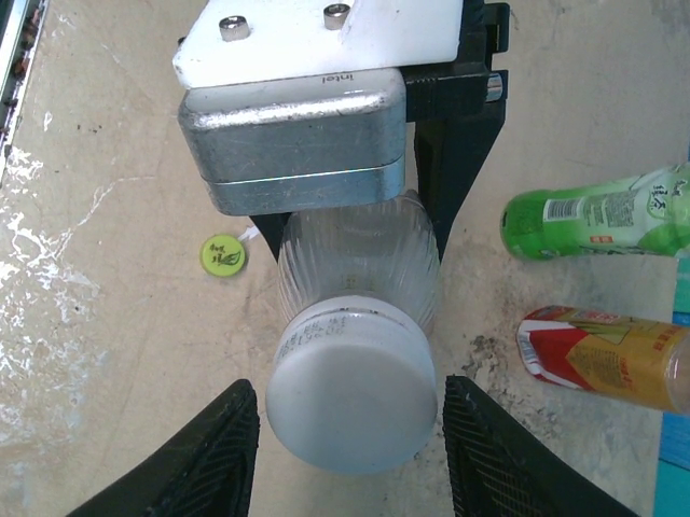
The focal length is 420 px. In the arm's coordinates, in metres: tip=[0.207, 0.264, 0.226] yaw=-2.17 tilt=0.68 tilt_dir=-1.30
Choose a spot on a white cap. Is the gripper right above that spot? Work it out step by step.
White cap: pixel (350, 399)
Going straight down, the gripper lands at: (351, 399)
Offset right in the picture ≈ 0.000 m
Offset up in the picture ≈ 0.000 m
Picture right, in the arm's axes = (cos(yaw), sin(yaw)) = (cos(-2.17), sin(-2.17)) = (-0.564, -0.826)
Picture up, in the arm's axes = (-sin(yaw), cos(yaw)) = (0.826, -0.564)
Move = offset right * picture right + offset up * picture up = 0.000 * (-0.564, -0.826) + 0.000 * (0.826, -0.564) = (0.000, 0.000) m
Goal = tip + move = (0.207, 0.264) + (0.000, 0.000) = (0.207, 0.264) m
Length of the move = sqrt(0.000^2 + 0.000^2) = 0.000 m
Lined up (within 0.02 m)? 0.000 < 0.02, so yes
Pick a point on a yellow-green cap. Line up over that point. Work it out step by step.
Yellow-green cap: pixel (223, 256)
Going straight down, the gripper lands at: (351, 399)
Offset right in the picture ≈ 0.011 m, after correcting for the viewing angle (in raw pixels, the point is left of the landing spot)
Offset up in the picture ≈ 0.037 m
Picture right, in the arm's axes = (cos(yaw), sin(yaw)) = (cos(-2.17), sin(-2.17)) = (-0.564, -0.826)
Picture up, in the arm's axes = (-sin(yaw), cos(yaw)) = (0.826, -0.564)
Move = offset right * picture right + offset up * picture up = 0.011 * (-0.564, -0.826) + 0.037 * (0.826, -0.564) = (0.024, -0.030) m
Goal = tip + move = (0.207, 0.264) + (0.024, -0.030) = (0.231, 0.234) m
Length of the move = sqrt(0.024^2 + (-0.030)^2) = 0.038 m
Lined up already (within 0.02 m)? 0.038 >= 0.02, so no
